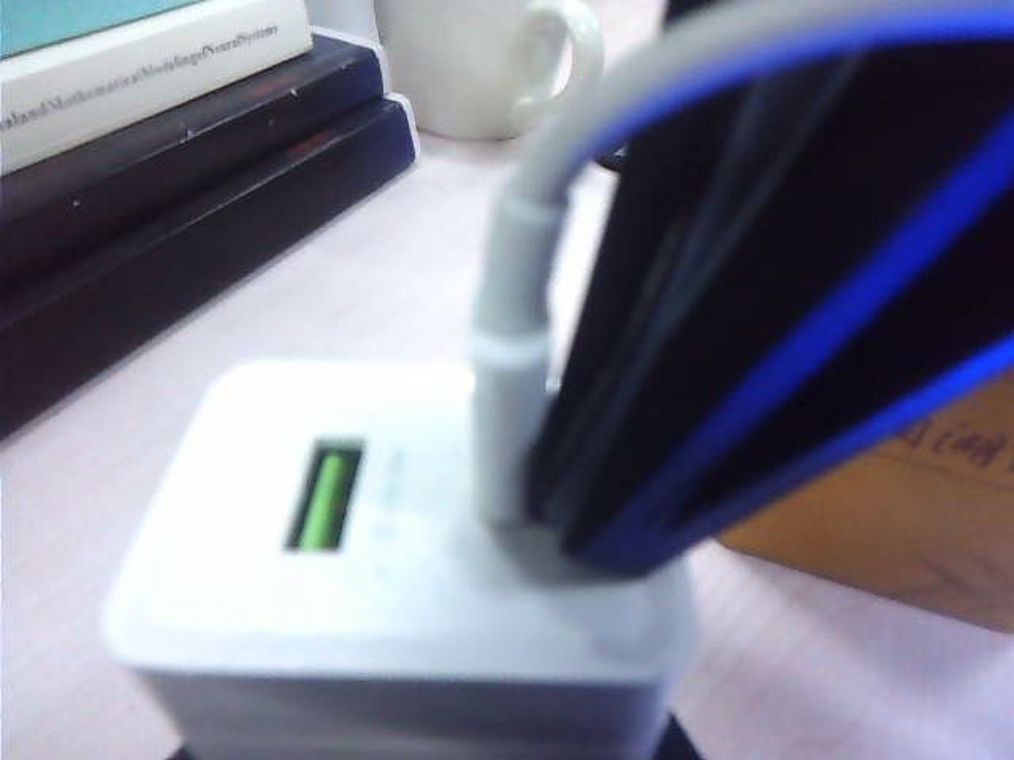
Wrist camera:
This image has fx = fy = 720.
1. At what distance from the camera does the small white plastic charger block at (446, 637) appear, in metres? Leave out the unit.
0.066
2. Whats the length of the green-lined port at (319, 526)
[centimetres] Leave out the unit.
1.2
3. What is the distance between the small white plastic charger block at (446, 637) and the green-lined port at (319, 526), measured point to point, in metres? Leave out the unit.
0.017
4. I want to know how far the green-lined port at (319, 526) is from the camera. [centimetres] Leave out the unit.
7.2
